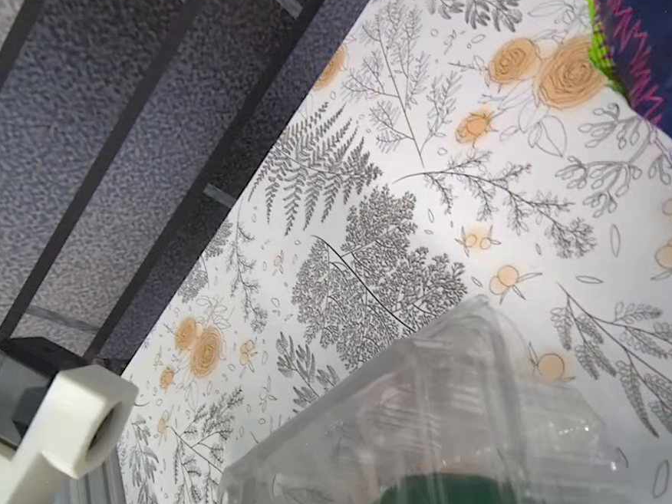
When the spot at (524, 47) and the spot at (205, 316) are compared by camera distance, the farther is the spot at (205, 316).
The range from the camera to the spot at (549, 123) is 27 centimeters.
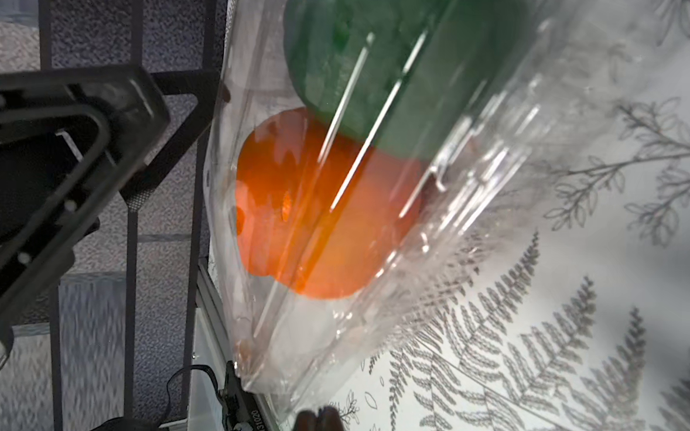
When the spot at (435, 380) and the spot at (642, 365) are compared by camera distance, the farther is the spot at (435, 380).
The range from the camera to the spot at (84, 48) is 43 centimeters.
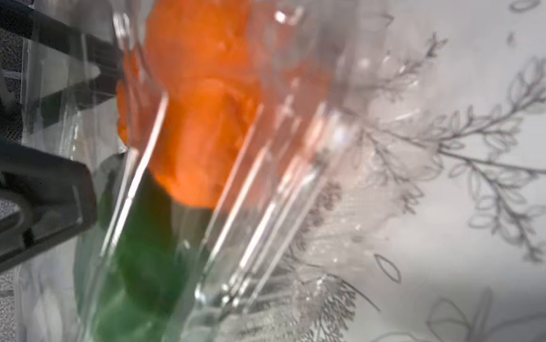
When the spot at (12, 6) and the spot at (435, 143) are compared by camera distance, the farther is the spot at (12, 6).
The range from the camera to the spot at (366, 303) is 11 centimeters.
